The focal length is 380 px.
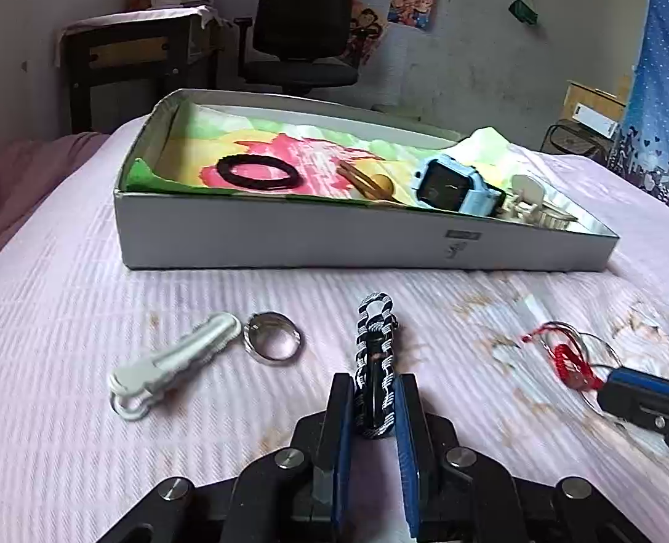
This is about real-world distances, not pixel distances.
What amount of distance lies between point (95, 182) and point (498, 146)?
40.2 centimetres

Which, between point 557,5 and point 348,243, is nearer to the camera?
point 348,243

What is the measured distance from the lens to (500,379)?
4.95 inches

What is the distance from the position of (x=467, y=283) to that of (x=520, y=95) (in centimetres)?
261.0

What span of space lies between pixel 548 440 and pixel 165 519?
0.11 meters

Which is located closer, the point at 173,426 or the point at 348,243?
the point at 173,426

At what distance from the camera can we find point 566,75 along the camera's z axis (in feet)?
6.85

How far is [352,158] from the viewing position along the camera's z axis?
0.32 m

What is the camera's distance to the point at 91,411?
0.09 meters

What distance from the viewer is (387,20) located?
5.894 ft

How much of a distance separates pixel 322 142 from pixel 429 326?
0.24 meters

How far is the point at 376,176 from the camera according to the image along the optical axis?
0.22 m

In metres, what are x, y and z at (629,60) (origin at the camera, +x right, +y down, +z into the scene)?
(2.284, -1.759, 1.985)

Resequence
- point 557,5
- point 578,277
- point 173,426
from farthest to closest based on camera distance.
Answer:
point 557,5 > point 578,277 > point 173,426

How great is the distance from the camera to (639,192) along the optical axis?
548 mm

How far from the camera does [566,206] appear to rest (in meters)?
0.30

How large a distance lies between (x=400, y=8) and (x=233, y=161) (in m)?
2.11

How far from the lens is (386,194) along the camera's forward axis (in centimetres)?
21.7

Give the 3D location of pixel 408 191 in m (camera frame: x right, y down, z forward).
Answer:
(0.056, -0.062, 0.282)

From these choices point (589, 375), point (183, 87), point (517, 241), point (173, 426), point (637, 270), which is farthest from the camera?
point (183, 87)

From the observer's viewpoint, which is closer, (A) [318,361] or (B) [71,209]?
(A) [318,361]

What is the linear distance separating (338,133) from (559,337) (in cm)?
29.2

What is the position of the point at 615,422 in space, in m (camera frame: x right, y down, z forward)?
(0.115, 0.062, 0.116)
